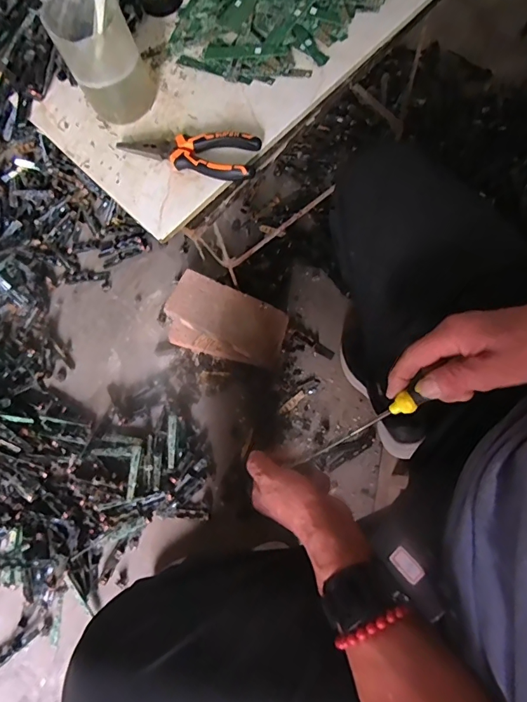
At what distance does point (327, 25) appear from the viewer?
48.2cm

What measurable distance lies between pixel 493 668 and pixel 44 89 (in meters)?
0.70

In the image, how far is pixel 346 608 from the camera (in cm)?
31.2

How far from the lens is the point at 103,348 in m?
0.88

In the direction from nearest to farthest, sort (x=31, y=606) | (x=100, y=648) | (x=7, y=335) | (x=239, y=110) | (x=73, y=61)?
(x=100, y=648)
(x=73, y=61)
(x=239, y=110)
(x=31, y=606)
(x=7, y=335)

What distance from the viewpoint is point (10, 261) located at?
35.42 inches

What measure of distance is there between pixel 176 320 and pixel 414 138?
57.5 cm

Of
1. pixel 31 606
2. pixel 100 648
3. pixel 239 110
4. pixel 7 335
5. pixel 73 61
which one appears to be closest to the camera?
pixel 100 648

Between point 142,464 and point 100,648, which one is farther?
point 142,464

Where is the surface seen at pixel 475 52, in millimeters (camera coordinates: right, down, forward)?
(448, -631, 900)

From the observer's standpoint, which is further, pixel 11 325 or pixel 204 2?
pixel 11 325

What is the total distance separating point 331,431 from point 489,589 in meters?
0.51

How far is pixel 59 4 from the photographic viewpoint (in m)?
0.41

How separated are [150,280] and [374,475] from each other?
1.951ft

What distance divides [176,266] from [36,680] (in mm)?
785

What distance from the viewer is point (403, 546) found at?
32.8cm

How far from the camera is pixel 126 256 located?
91.2 cm

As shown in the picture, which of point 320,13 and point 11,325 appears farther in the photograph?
point 11,325

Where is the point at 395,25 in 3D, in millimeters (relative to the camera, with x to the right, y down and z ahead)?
(150, -370, 483)

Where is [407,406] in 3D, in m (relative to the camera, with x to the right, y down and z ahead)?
(0.121, 0.046, 0.356)

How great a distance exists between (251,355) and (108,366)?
11.97 inches

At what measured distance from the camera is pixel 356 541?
0.35 m

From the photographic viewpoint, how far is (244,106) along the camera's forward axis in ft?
1.56
